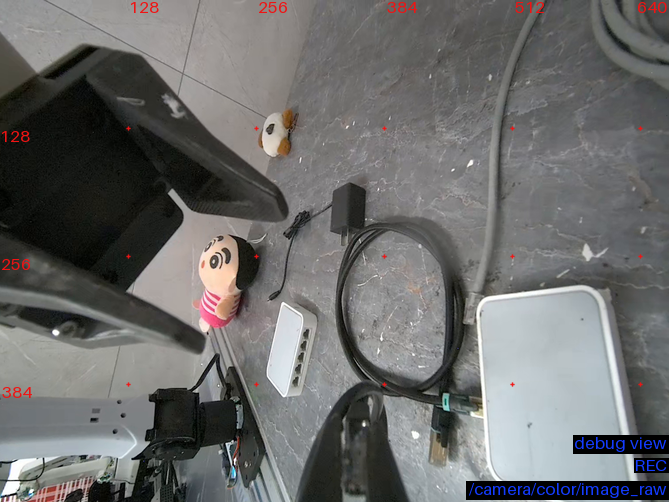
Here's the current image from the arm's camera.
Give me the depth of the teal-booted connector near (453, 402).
207mm
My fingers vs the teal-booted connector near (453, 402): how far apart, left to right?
Right by 69mm
